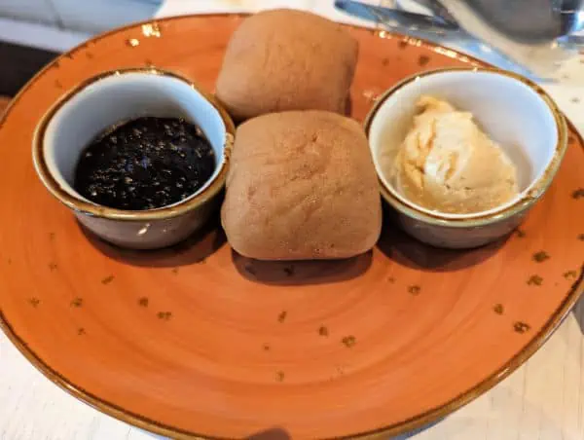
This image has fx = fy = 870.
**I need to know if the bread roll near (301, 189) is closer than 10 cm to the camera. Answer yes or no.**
No.

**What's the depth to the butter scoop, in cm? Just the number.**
32.5

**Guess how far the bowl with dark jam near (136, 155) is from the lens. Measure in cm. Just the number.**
33.5

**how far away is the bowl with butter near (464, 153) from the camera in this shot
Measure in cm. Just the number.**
32.5

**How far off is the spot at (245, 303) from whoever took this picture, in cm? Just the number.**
31.9

